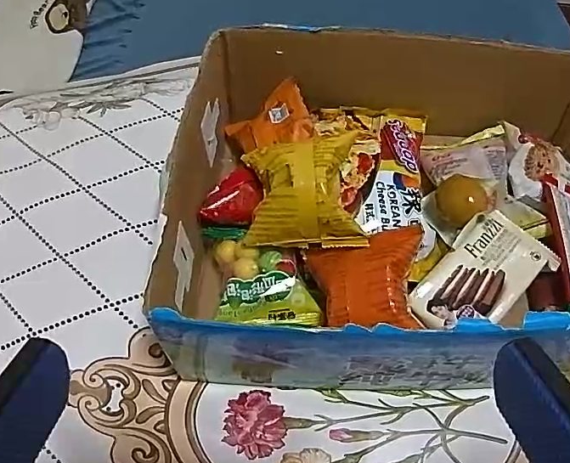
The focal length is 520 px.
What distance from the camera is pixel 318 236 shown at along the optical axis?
36.4 centimetres

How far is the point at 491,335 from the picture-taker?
26.0 centimetres

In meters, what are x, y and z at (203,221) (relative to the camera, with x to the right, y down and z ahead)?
(-0.060, -0.007, 0.383)

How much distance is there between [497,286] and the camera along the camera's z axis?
0.35 meters

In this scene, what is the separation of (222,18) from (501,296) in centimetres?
103.9

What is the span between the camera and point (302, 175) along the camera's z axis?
1.166 ft

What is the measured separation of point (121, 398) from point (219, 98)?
0.25m

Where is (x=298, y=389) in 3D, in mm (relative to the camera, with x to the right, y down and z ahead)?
(9, 110, 354)

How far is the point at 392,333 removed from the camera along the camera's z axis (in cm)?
25.9

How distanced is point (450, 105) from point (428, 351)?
25.9cm

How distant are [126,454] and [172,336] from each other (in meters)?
0.12

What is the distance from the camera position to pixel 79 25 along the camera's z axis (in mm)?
1179

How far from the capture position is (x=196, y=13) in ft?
3.92

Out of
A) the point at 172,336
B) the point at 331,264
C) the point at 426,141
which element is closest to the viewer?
the point at 172,336

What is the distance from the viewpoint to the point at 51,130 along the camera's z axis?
0.47 m

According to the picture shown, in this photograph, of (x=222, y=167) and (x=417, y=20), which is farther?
(x=417, y=20)

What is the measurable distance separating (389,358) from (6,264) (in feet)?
0.98

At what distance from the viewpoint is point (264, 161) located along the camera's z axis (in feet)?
1.23

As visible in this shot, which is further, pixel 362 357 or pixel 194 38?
pixel 194 38

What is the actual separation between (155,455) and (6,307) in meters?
0.16

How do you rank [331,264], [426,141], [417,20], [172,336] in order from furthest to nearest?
[417,20], [426,141], [331,264], [172,336]

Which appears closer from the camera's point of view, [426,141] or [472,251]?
[472,251]

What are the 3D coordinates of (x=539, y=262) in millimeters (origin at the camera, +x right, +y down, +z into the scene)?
(189, 26, 359)
